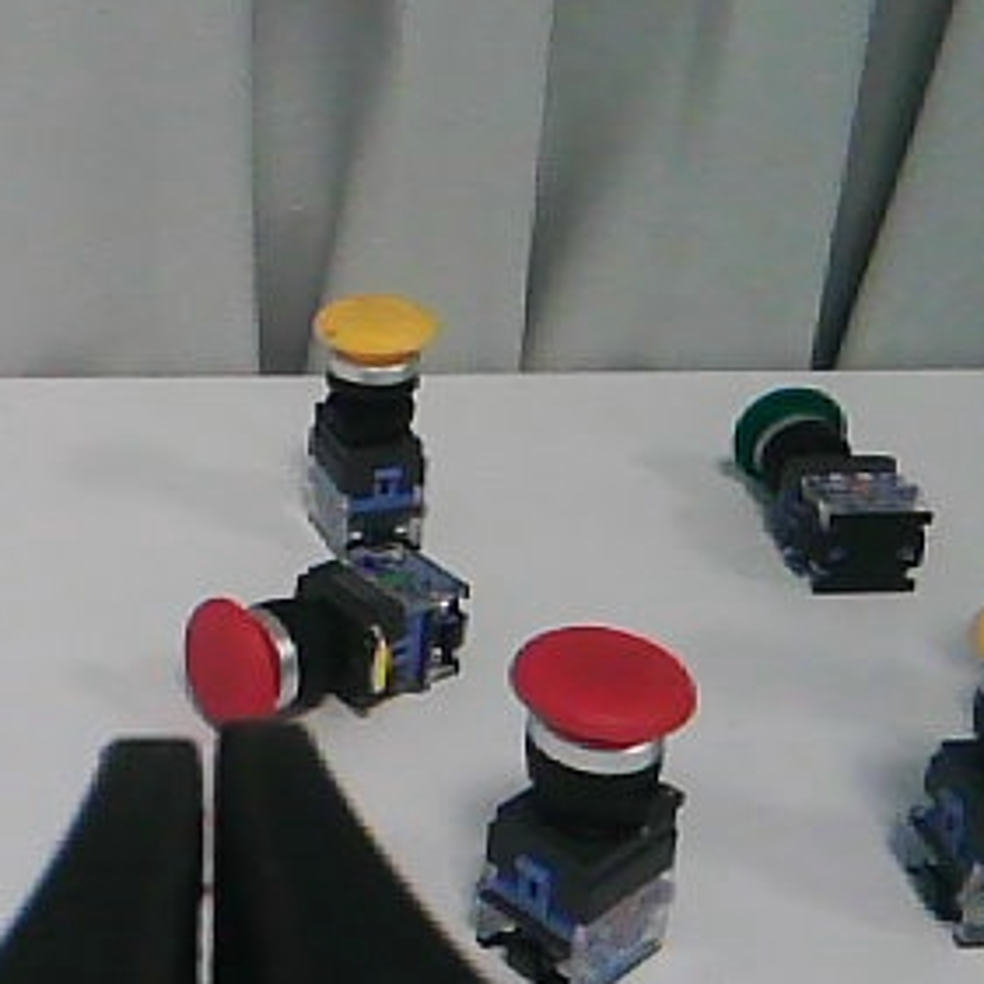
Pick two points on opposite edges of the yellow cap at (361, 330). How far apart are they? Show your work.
True span: about 3.7 cm
Endpoints: (316, 330), (435, 330)
Span in the image = 435 - 316 = 119 px
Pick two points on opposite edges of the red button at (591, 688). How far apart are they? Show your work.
True span: about 3.7 cm
Endpoints: (516, 688), (695, 688)
Span in the image = 695 - 516 = 179 px
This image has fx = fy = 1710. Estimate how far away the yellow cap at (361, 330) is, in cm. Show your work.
Depth = focal length * true span / span in the image = 1710 * 3.7 / 119 = 53.2 cm
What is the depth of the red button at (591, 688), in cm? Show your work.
Depth = focal length * true span / span in the image = 1710 * 3.7 / 179 = 35.3 cm
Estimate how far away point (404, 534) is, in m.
0.55
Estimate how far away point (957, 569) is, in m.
0.56
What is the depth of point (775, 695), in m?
0.49
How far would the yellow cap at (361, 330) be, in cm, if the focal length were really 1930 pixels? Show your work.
Depth = focal length * true span / span in the image = 1930 * 3.7 / 119 = 60.0 cm
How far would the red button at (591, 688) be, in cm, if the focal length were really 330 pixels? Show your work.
Depth = focal length * true span / span in the image = 330 * 3.7 / 179 = 6.8 cm
